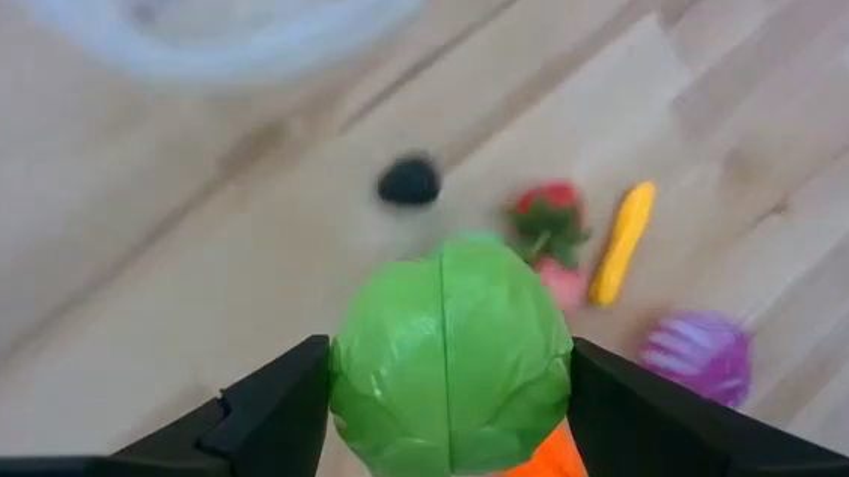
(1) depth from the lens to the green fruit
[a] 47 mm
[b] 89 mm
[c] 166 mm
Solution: b
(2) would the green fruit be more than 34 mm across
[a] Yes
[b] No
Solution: a
